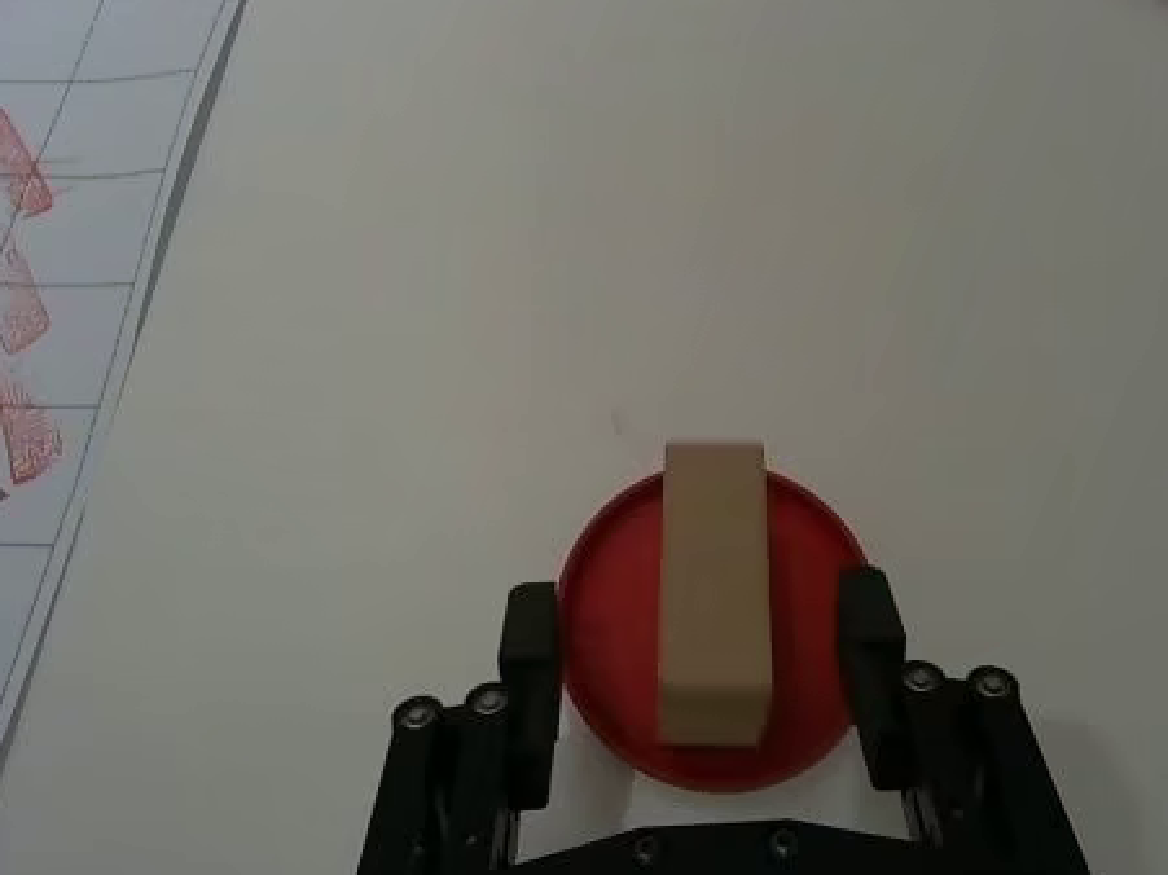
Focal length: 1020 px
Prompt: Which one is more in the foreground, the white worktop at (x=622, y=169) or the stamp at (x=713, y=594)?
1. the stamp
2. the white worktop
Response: 1. the stamp

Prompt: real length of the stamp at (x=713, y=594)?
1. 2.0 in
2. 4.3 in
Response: 1. 2.0 in

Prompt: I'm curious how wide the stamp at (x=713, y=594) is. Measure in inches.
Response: 0.7 in

